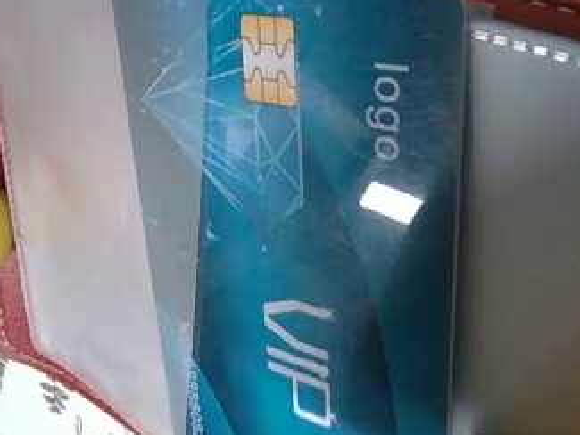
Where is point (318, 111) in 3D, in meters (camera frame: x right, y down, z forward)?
(0.004, -0.013, 0.086)

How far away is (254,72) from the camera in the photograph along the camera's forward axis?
0.089m

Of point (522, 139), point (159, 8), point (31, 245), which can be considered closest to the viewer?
point (522, 139)

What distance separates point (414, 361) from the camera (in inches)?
3.58

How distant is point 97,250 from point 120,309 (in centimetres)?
1.1

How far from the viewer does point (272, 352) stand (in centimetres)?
10.5

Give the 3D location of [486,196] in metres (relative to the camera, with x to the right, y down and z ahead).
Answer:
(0.023, -0.002, 0.079)

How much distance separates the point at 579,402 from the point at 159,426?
80 millimetres

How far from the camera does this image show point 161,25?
0.097 metres

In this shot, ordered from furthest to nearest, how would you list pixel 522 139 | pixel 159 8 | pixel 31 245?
pixel 31 245
pixel 159 8
pixel 522 139

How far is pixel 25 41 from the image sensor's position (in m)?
0.118

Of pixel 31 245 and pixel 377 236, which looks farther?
pixel 31 245

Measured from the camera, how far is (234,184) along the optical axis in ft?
0.323

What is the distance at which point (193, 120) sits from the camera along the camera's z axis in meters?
0.099

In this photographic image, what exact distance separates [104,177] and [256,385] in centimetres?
4.2

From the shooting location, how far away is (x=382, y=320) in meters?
0.091

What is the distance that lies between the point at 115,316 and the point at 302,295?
4.7 centimetres

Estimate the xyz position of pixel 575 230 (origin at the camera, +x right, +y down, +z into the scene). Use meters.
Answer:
(0.031, 0.001, 0.074)

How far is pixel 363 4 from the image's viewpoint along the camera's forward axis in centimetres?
7.7

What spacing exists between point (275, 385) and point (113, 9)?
0.061m

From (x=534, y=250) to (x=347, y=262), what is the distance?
0.081ft

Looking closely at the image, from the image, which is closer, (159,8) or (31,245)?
(159,8)

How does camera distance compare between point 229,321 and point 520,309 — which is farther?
point 229,321
